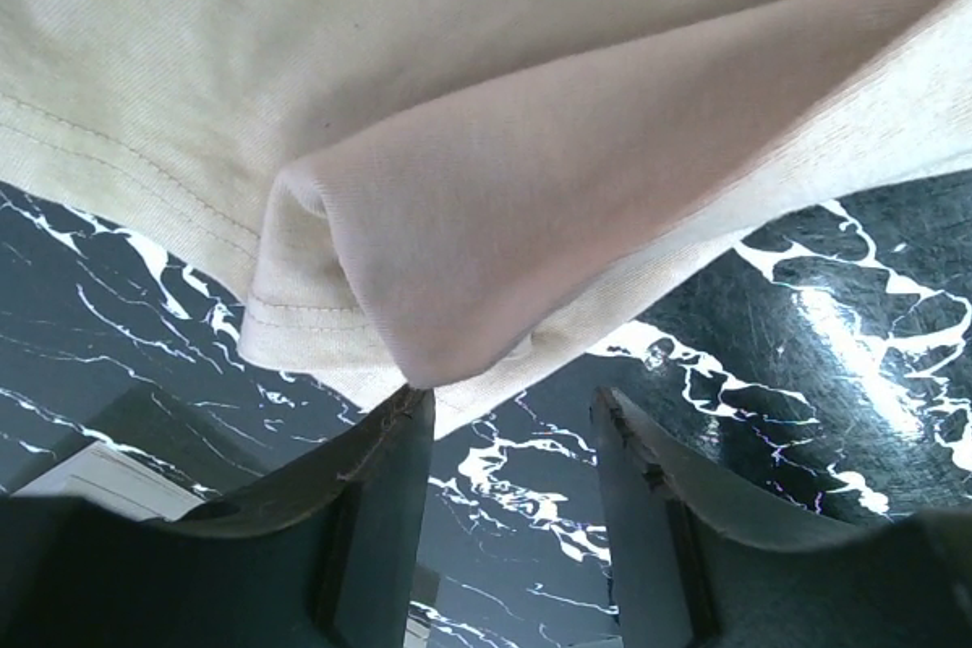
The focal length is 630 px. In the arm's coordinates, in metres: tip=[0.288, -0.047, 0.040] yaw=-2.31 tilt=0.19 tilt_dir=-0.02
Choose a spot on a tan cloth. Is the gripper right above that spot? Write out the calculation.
Tan cloth: pixel (535, 119)
Going straight down, the gripper lands at: (521, 349)
Gap right in the image ≈ 0.002 m
Gap up in the image ≈ 0.064 m
Image right, in the arm's axes = (cos(yaw), sin(yaw)) = (cos(-2.31), sin(-2.31)) = (-0.674, -0.739)
Image up, in the arm's axes = (-sin(yaw), cos(yaw)) = (0.739, -0.674)
Move = gap right × image right + gap up × image up = 0.002 × (-0.674, -0.739) + 0.064 × (0.739, -0.674) = (0.046, -0.045) m
New position = tip + move = (0.288, -0.047) + (0.046, -0.045) = (0.334, -0.092) m
Distance to move = √(0.046² + (-0.045)²) = 0.064 m
Lined up (within 0.02 m)? 0.064 ≥ 0.02, so no
